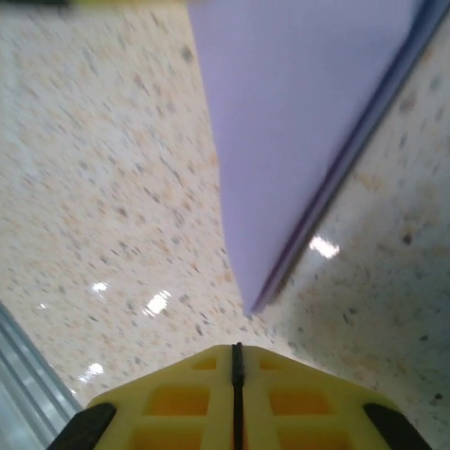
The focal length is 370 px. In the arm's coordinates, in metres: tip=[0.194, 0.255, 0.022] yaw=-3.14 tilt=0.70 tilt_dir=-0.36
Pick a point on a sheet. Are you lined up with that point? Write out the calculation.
Sheet: at (297, 118)
Going straight down, the gripper lands at: (274, 336)
Error right in the image ≈ 0.006 m
Error up in the image ≈ 0.059 m
Image right, in the arm's axes = (cos(yaw), sin(yaw)) = (cos(-3.14), sin(-3.14)) = (-1.000, -0.002)
Image up, in the arm's axes = (-sin(yaw), cos(yaw)) = (0.002, -1.000)
Move = error right × image right + error up × image up = 0.006 × (-1.000, -0.002) + 0.059 × (0.002, -1.000) = (-0.006, -0.059) m
Goal = tip + move = (0.194, 0.255) + (-0.006, -0.059) = (0.188, 0.196) m
Length of the move = √((-0.006)² + (-0.059)²) = 0.059 m
Lined up (within 0.02 m)? 0.059 ≥ 0.02, so no
